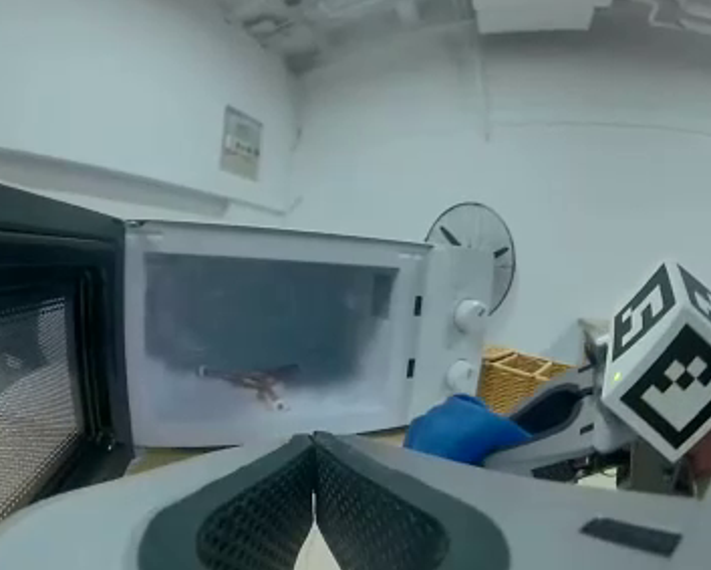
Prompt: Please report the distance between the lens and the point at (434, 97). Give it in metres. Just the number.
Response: 2.33

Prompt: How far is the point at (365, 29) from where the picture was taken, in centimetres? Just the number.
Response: 232

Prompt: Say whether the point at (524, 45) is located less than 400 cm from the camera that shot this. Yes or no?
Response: yes

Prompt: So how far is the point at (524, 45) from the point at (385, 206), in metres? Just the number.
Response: 1.81

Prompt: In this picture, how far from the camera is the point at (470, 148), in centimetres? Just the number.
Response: 226

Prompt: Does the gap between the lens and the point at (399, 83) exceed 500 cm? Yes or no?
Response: no

